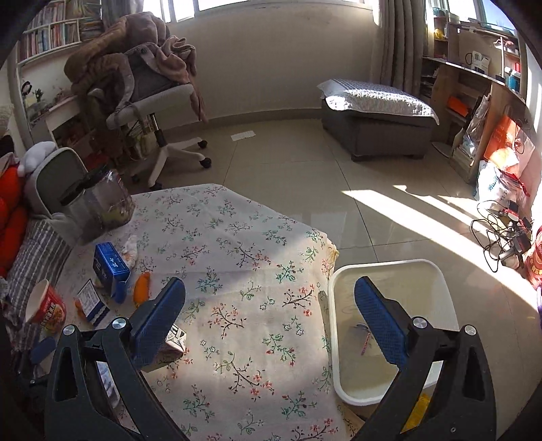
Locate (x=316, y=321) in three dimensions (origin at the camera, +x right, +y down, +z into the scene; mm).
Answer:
(62, 134, 256)

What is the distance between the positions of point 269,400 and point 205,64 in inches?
75.75

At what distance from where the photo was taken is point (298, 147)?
3.969ft

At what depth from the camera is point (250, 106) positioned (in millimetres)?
1564

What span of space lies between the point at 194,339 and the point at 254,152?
111.8cm

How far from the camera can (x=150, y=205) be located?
0.50 meters

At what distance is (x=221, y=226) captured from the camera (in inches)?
17.09

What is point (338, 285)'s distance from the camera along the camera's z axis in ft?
1.04

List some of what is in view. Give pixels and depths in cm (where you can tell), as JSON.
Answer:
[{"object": "white bin", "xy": [390, 271], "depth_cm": 31.6}, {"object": "office chair", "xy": [158, 102], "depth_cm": 75.3}, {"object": "floor", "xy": [452, 232]}, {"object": "grey ottoman", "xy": [378, 119], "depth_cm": 85.8}]

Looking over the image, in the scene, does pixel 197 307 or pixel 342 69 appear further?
pixel 342 69

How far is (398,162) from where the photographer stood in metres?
1.01

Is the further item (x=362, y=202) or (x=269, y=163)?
(x=269, y=163)

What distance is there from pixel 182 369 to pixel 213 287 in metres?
0.14

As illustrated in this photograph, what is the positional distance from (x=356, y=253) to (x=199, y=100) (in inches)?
47.17

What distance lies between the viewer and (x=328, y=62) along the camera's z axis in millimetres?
1242

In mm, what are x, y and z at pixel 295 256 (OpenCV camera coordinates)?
(40, 56, 338)

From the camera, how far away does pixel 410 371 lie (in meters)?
0.04
